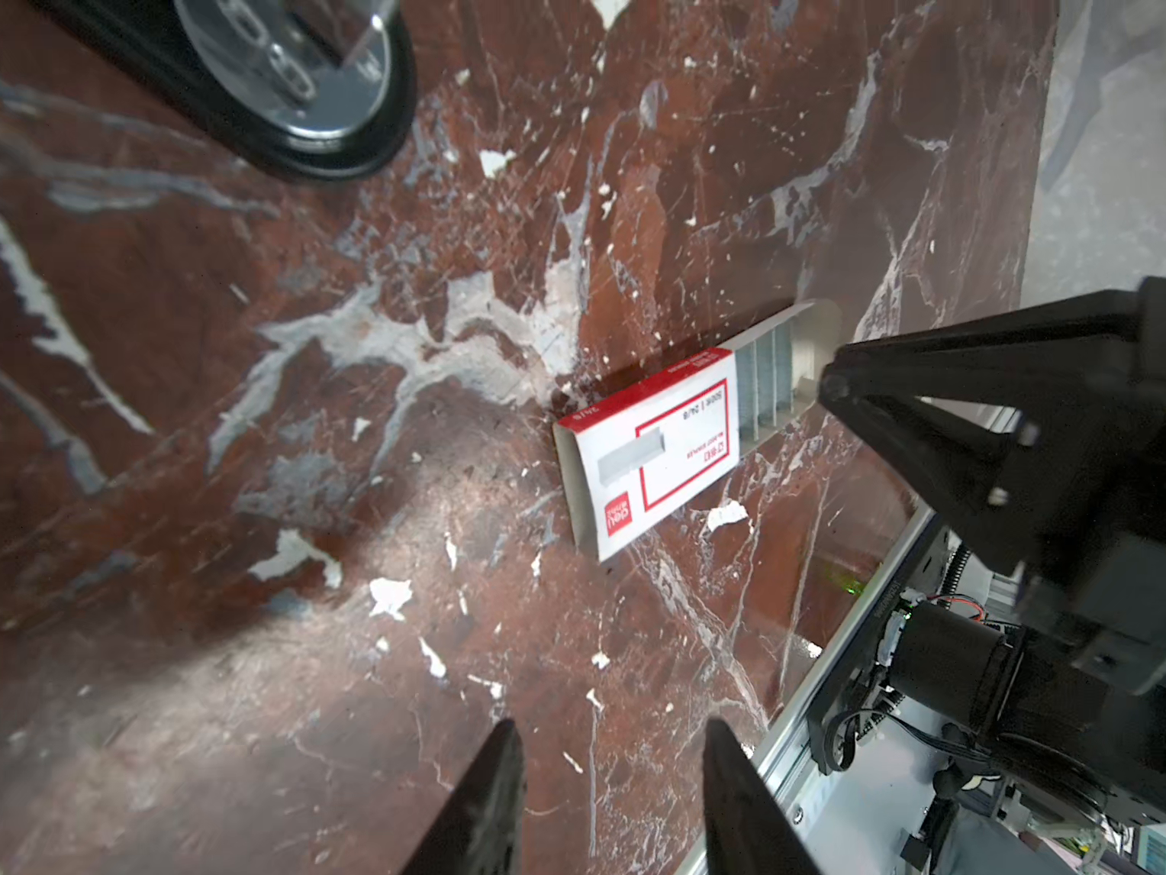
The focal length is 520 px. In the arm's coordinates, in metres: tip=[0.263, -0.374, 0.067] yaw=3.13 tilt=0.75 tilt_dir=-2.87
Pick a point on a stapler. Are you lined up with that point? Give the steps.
Stapler: pixel (294, 79)
Where the gripper would land, going straight down: (461, 618)
Error right in the picture ~ -0.027 m
Error up in the picture ~ 0.106 m
Picture right, in the arm's axes = (cos(yaw), sin(yaw)) = (cos(3.13), sin(3.13)) = (-1.000, 0.012)
Picture up, in the arm's axes = (-sin(yaw), cos(yaw)) = (-0.012, -1.000)
Move = error right * picture right + error up * picture up = -0.027 * (-1.000, 0.012) + 0.106 * (-0.012, -1.000) = (0.026, -0.106) m
New position = tip + move = (0.263, -0.374) + (0.026, -0.106) = (0.289, -0.480) m
Length of the move = sqrt(0.026**2 + (-0.106)**2) = 0.109 m
Lined up (within 0.02 m)? 0.109 >= 0.02, so no
